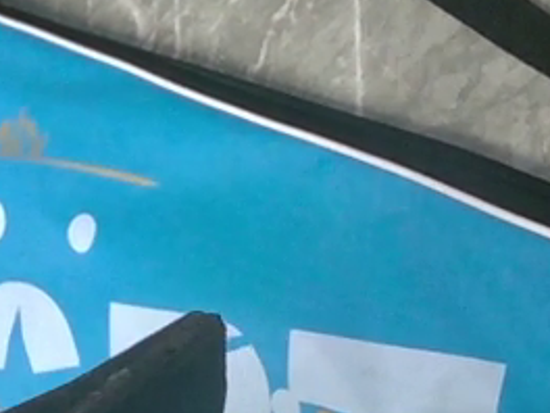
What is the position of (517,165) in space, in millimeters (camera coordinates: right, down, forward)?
(81, -14, 294)

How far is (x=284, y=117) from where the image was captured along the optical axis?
34.0cm

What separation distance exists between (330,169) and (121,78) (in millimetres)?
115

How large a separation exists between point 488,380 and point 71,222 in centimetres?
19.8

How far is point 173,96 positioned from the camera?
0.37 m

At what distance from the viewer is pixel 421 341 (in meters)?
0.29

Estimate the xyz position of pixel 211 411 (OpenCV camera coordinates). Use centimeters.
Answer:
(-0.9, 3.2, 14.4)

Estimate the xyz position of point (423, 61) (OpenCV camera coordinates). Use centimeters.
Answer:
(5.3, -5.1, 31.6)

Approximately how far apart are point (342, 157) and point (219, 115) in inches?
2.39

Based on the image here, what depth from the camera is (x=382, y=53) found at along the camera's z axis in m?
0.33

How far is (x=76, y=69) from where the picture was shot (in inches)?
16.04

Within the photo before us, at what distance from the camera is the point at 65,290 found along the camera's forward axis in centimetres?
39.4

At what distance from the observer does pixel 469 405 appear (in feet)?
0.90

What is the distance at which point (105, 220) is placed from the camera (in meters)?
0.38

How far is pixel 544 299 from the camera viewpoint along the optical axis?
0.855 ft

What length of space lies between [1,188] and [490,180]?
23.4 centimetres

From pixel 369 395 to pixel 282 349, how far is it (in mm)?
39

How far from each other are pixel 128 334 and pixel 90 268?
34 millimetres
